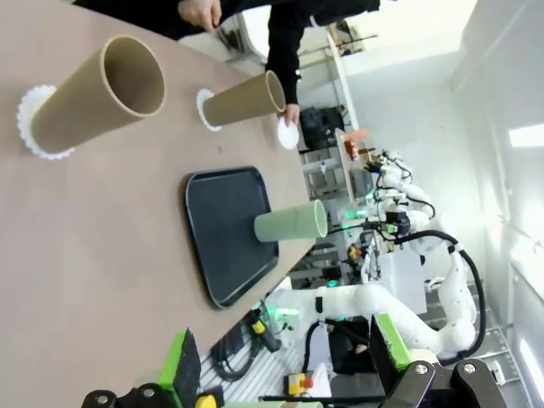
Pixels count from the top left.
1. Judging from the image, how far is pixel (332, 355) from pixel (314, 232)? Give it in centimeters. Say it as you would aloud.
two hundred sixteen centimetres
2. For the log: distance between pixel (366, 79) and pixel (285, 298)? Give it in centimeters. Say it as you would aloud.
three hundred fifty-eight centimetres
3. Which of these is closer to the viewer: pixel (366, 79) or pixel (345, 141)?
pixel (345, 141)
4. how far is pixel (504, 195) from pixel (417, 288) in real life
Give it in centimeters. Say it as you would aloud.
two hundred ten centimetres
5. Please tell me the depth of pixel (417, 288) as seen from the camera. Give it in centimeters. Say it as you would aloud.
two hundred thirty-three centimetres
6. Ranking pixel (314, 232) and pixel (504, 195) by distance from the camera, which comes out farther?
pixel (504, 195)
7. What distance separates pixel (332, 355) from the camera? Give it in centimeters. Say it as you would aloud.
two hundred forty-eight centimetres
